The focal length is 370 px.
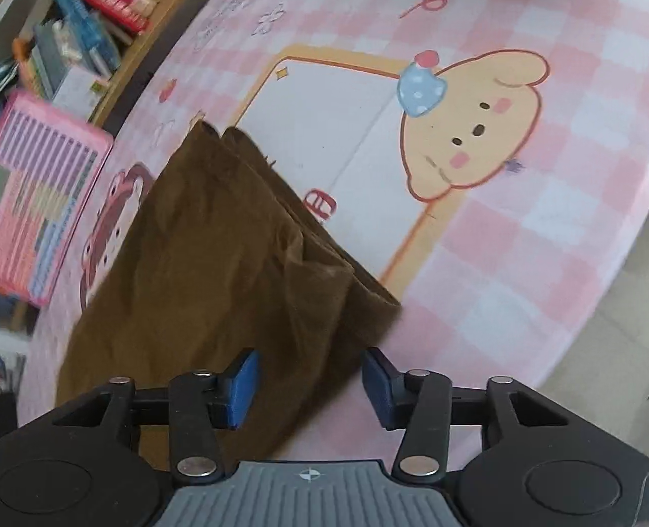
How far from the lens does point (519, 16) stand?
0.532 ft

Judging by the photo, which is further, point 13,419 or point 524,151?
point 13,419

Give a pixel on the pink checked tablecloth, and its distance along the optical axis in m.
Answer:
[548, 243], 0.135 m

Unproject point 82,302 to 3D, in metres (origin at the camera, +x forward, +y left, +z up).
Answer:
(0.406, 0.304, -0.050)

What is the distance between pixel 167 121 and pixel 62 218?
0.900 feet

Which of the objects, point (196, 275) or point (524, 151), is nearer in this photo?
point (524, 151)

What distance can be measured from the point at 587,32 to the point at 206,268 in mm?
258

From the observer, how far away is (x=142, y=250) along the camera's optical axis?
296 mm

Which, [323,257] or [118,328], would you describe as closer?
[323,257]

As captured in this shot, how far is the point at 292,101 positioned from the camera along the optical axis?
0.833 ft

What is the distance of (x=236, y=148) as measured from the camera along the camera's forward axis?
26.0cm

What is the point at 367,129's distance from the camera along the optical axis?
0.21 meters

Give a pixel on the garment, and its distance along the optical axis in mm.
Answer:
(219, 253), 212 mm

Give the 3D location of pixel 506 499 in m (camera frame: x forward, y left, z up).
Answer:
(0.046, -0.029, -0.037)

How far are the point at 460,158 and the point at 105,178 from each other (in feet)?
1.60

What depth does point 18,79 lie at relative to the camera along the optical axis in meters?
0.41

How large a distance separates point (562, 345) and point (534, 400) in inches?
2.41

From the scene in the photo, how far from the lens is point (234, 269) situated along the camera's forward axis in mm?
201

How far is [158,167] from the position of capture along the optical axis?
35.8cm
